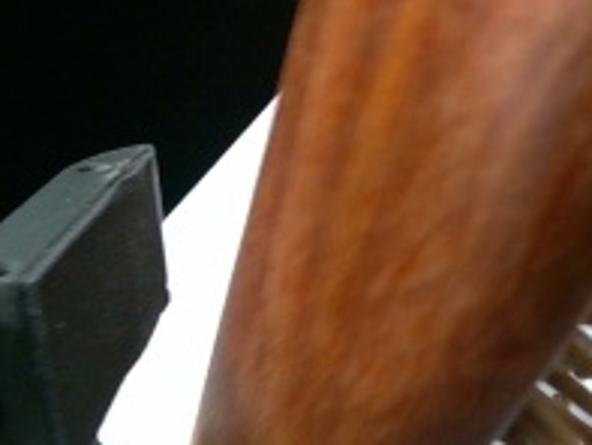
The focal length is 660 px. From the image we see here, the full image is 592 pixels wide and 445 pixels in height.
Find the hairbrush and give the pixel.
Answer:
(467, 193)

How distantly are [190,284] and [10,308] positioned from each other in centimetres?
35.7

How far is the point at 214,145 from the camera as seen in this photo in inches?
52.30

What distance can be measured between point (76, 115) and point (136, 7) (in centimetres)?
21.7

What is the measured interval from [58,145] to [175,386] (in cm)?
92.2

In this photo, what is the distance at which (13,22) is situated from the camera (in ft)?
3.571

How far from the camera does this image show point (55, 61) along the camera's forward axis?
113.7 centimetres

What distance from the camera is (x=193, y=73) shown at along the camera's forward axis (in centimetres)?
125.5

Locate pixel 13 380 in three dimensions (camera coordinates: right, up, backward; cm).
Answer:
(-3.1, -1.7, -7.6)

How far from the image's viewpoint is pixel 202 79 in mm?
1267

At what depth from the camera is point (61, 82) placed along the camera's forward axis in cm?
115.4

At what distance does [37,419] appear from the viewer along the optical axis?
0.253ft

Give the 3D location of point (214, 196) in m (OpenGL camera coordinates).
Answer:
(-0.057, 0.019, -0.486)

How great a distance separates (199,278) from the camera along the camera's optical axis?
0.426 metres
